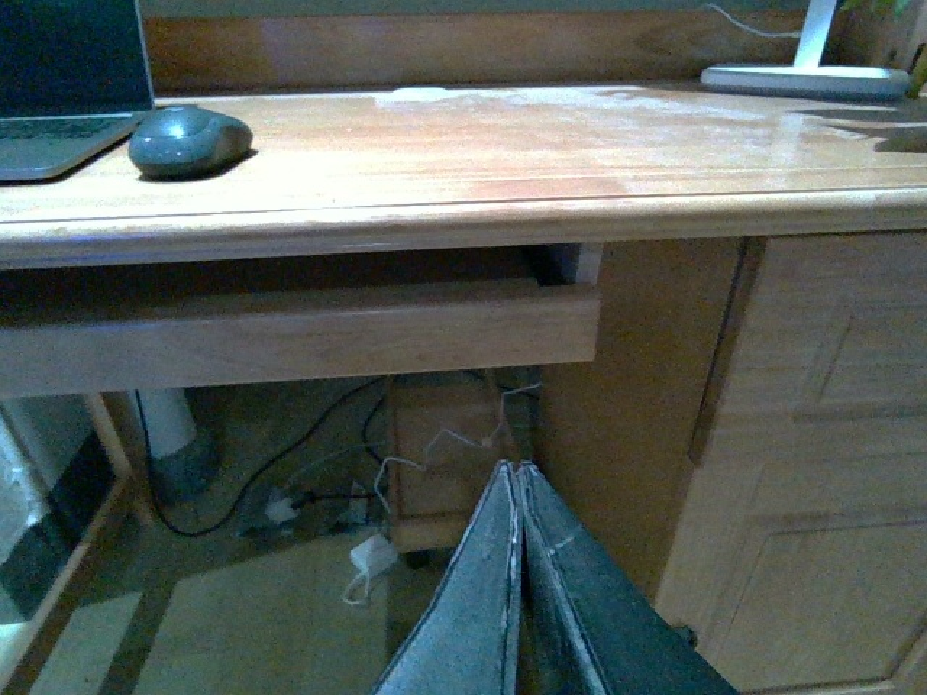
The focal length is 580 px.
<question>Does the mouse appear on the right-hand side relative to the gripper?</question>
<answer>no</answer>
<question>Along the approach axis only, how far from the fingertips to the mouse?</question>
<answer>12.1 in</answer>
